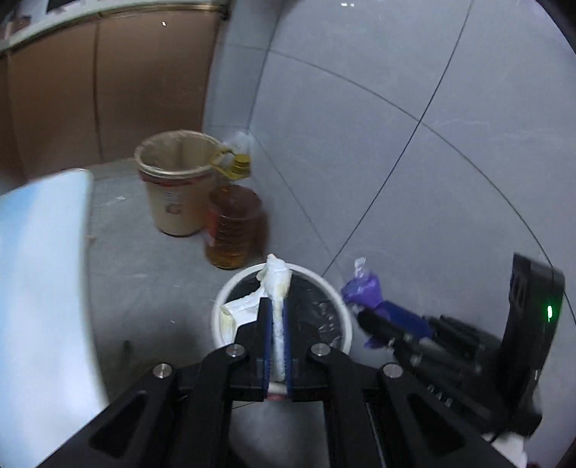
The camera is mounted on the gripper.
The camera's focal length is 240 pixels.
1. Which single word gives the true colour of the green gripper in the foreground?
Black
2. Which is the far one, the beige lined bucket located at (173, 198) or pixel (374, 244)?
The beige lined bucket located at (173, 198) is the farther one.
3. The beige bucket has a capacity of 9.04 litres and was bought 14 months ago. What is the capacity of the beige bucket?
9.04 litres
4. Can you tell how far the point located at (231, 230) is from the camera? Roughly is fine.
About 61 centimetres from the camera.
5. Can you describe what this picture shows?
A black robotic gripper with a crumpled white item at its tip is above a round, white-rimmed container, with a beige bucket and a brown container farther back beside large grey tiles.
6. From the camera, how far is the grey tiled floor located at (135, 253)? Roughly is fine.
Roughly 65 centimetres.
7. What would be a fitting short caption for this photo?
Gripper above a white-rimmed container
